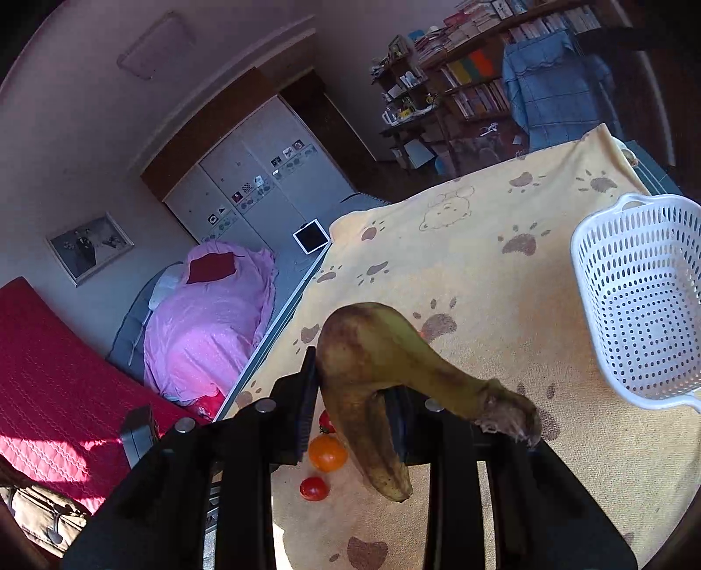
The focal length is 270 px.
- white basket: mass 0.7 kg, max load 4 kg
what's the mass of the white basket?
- 0.7 kg
- how about the brown-spotted ripe banana near <373, 364>, is it farther than 4 cm from the camera
- yep
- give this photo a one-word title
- grasp
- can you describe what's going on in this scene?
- a black gripper is holding a browning banana over a pale yellow cloth with brown paw prints, with small red and orange round fruits beneath it and a white plastic basket off to the right. behind that is a room with a pink-covered piece of furniture, a red quilted cover, pale cabinets and shelves full of books. the view is tilted and sunlight falls on the red cover.
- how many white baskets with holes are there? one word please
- one
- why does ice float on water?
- ice is less dense than liquid water because its molecules spread out into an open crystal structure when it freezes.
